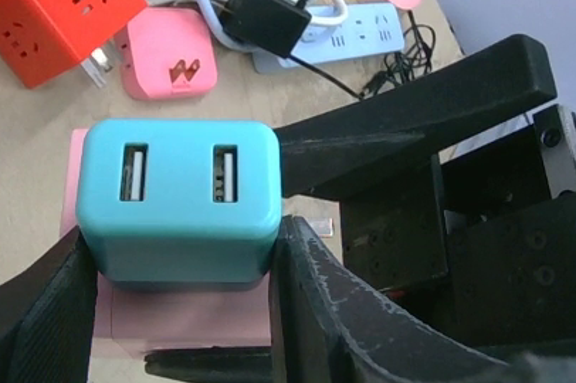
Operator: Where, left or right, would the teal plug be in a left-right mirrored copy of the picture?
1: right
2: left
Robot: 1
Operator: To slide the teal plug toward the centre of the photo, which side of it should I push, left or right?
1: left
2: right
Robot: 1
